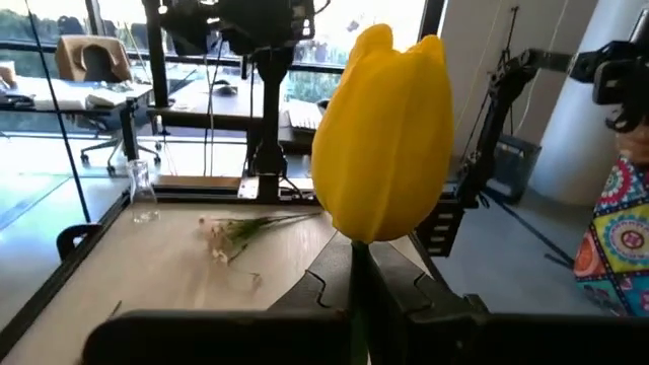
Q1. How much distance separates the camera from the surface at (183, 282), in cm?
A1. Approx. 63 centimetres

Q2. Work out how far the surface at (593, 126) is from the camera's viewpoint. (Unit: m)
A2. Approx. 2.80 metres

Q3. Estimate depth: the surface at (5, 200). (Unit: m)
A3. Approx. 2.31 metres

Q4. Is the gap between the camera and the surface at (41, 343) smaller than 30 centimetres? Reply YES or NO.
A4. NO

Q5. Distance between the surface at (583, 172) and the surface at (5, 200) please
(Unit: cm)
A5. Approx. 468 centimetres

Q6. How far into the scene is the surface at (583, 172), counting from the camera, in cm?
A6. Approx. 296 centimetres

